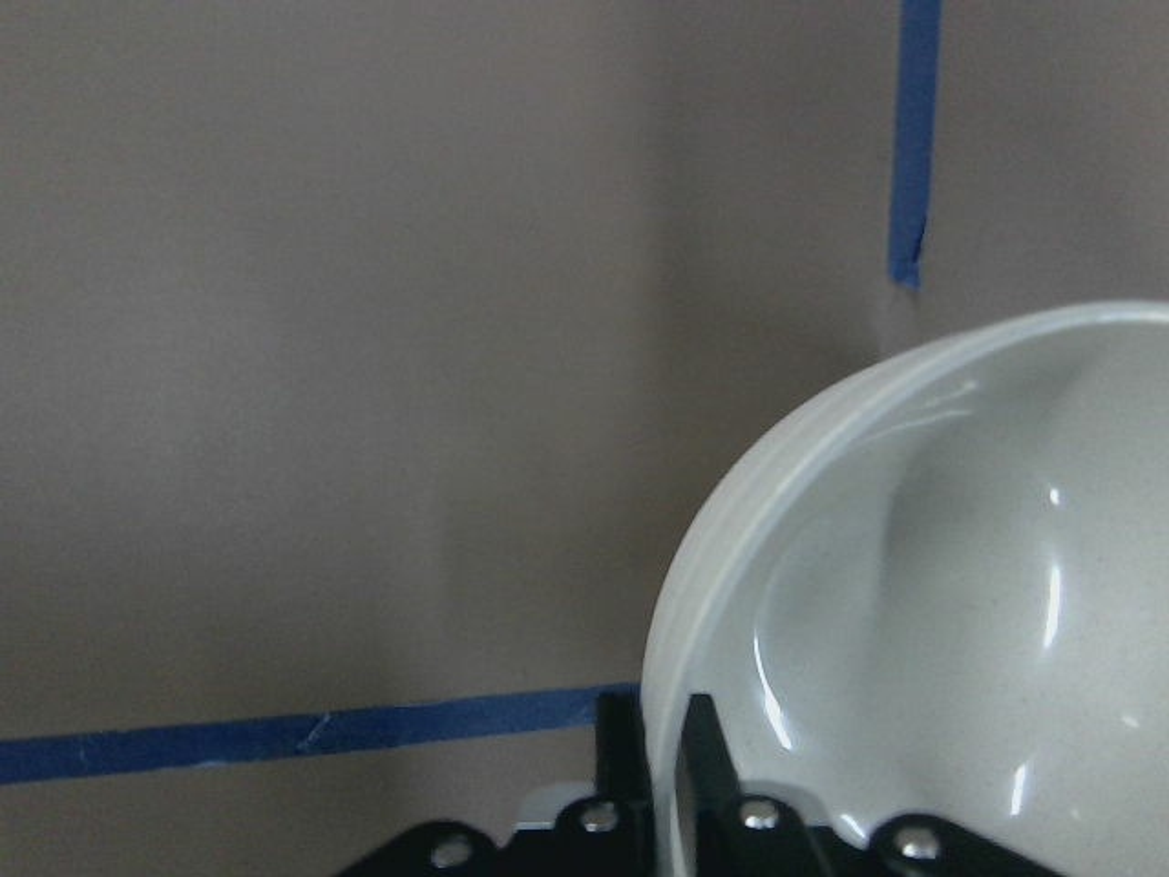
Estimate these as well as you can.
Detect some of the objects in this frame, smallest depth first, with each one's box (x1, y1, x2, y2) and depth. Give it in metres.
blue tape strip: [0, 683, 636, 784], 0.181 m
blue tape strip: [888, 0, 943, 291], 0.196 m

